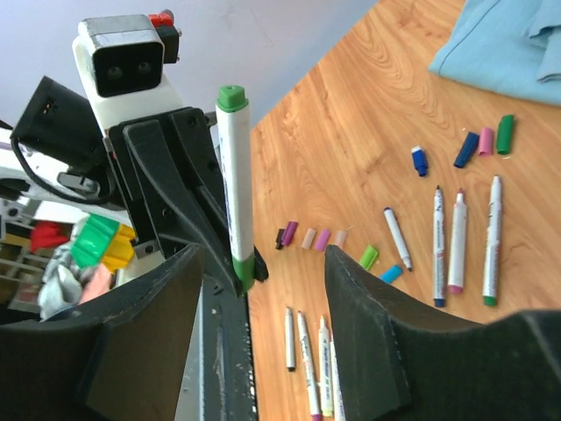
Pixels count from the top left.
more distant: the spot at pixel <226, 83> or the marker at <233, 184>	the spot at pixel <226, 83>
dist the marker at <233, 184> to the spot at pixel <131, 94>	0.12 m
distant one of the spot at pixel <310, 269>, the spot at pixel <146, 367>	the spot at pixel <310, 269>
the spot at pixel <172, 78> depth from viewpoint	0.73 m
